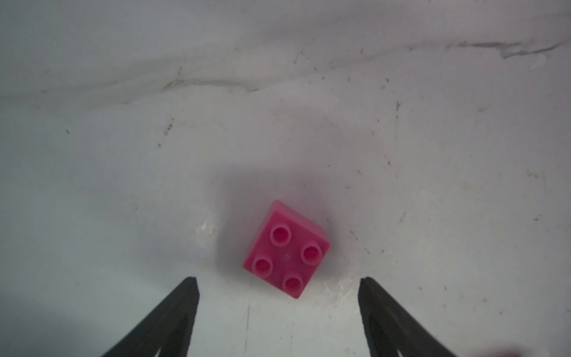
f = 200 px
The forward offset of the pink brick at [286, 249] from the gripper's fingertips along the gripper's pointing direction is 0.2 in.
